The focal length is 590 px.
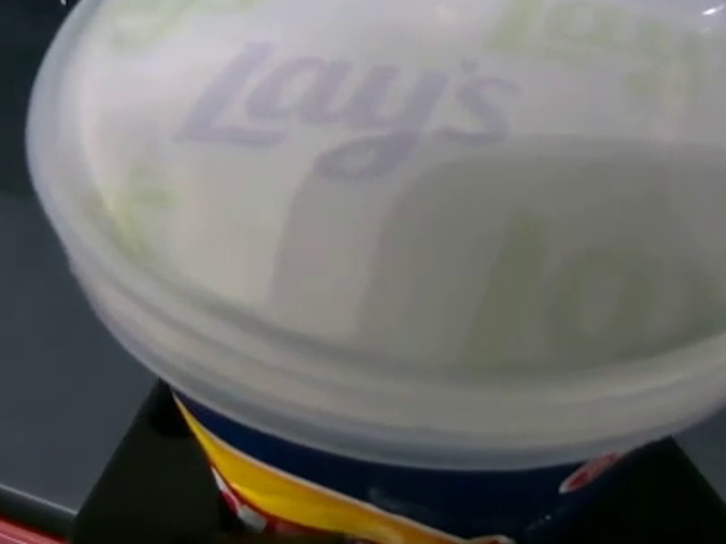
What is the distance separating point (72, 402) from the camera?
245mm

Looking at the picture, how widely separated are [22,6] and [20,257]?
8.95 inches

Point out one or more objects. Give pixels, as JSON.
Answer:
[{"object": "can", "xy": [453, 268]}]

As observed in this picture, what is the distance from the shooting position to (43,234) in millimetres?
296

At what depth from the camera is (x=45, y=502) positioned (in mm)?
220

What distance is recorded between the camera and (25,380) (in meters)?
0.25

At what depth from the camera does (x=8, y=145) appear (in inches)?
13.11

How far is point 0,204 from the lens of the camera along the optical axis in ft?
1.01

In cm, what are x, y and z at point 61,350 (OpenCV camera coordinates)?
(-13.7, 3.6, 25.9)

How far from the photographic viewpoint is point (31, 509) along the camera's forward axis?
0.22 metres

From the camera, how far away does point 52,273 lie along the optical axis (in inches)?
11.13

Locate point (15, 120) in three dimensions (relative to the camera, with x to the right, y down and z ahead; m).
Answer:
(-0.210, -0.092, 0.346)
